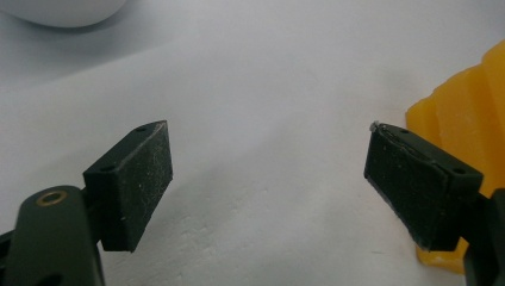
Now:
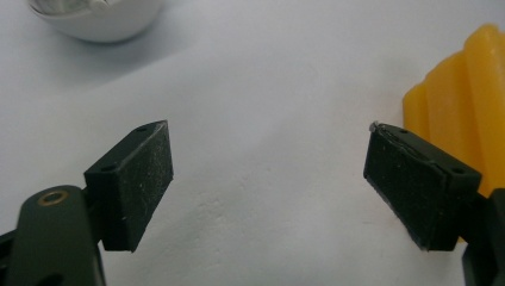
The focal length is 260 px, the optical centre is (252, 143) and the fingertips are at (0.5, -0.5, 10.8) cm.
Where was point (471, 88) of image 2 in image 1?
[494, 106]
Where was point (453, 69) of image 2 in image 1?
[468, 85]
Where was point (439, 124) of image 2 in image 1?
[455, 144]
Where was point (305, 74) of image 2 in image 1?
[304, 80]
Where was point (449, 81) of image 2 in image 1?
[465, 97]
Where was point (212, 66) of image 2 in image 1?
[199, 64]
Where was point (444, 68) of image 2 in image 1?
[458, 83]
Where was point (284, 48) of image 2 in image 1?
[281, 50]
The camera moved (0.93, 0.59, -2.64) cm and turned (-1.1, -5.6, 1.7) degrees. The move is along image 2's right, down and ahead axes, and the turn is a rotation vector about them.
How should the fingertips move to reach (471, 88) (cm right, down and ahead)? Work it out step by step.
Match in image 1: (494, 106)
Lens distortion: small
Corrected for the turn = (494, 106) rotated by (1.1, 5.6, -1.7) degrees = (546, 88)
Disparity in x = 546 - 471 = 75 px
Pixels from centre = 546 - 252 = 294 px
Depth = (focal length * move right - pixels from centre * move ahead) / disparity = (260 * 0.93 - 294 * (-2.64)) / 75 = (241.8 - (-776.16)) / 75 = 1017.96 / 75 = 13.6 cm
Right of the camera = (x - centre x) * depth / focal length = (471 - 252) * 13.6 / 260 = 11.5 cm
Down from the camera = (y - centre y) * depth / focal length = (88 - 143) * 13.6 / 260 = -2.9 cm
From the fingertips = (right, down, depth) - fingertips = (11.5, -2.9, 13.6) - (0.5, -0.5, 10.8) = (11.0, -2.4, 2.8) cm
Is that point where the fingertips would close? no
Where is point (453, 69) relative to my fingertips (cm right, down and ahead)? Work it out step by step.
Match in image 1: (468, 85)
Lens distortion: small
Corrected for the turn = (468, 85) rotated by (1.1, 5.6, -1.7) degrees = (514, 67)
Disparity in x = 514 - 453 = 61 px
Pixels from centre = 514 - 252 = 262 px
Depth = (focal length * move right - pixels from centre * move ahead) / disparity = (260 * 0.93 - 262 * (-2.64)) / 61 = (241.8 - (-691.68)) / 61 = 933.48 / 61 = 15.3 cm
Right of the camera: about 12.0 cm
Down from the camera: about -4.4 cm
From the fingertips = (right, down, depth) - fingertips = (12.0, -4.4, 15.3) - (0.5, -0.5, 10.8) = (11.5, -3.9, 4.5) cm
Is that point where the fingertips would close? no
